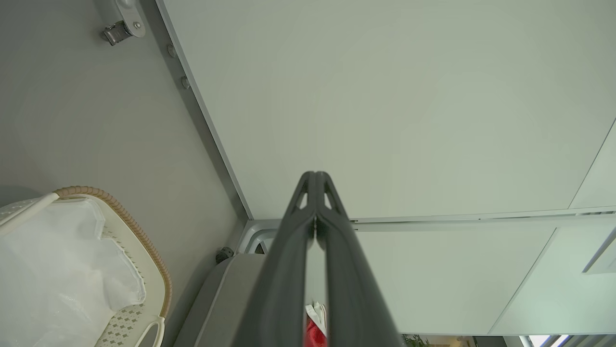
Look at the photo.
Prompt: Determine whether the surface at column 262, row 80 or the surface at column 463, row 285 is closer to the camera. Reply in plain English.
Response: the surface at column 262, row 80

Prompt: Is the surface at column 376, row 154 less than 40 cm away from where the picture was taken?
Response: No

Prompt: Using depth, how far is the surface at column 364, row 86 from the surface at column 171, row 98? Answer in cm. Reply in plain English.
Response: 54.1 cm or so.

Prompt: What's the distance to the surface at column 364, row 86 from the camera position? Answer in cm. Reply in plain English.
Response: Estimated at 61.4 cm.

Prompt: distance camera the surface at column 171, row 98
Answer in cm. Reply in plain English.
Response: Maybe 66.4 cm.

Prompt: distance from the surface at column 156, row 244 to the surface at column 376, row 154? Answer in cm. Reply in plain English.
Response: They're about 65.9 cm apart.

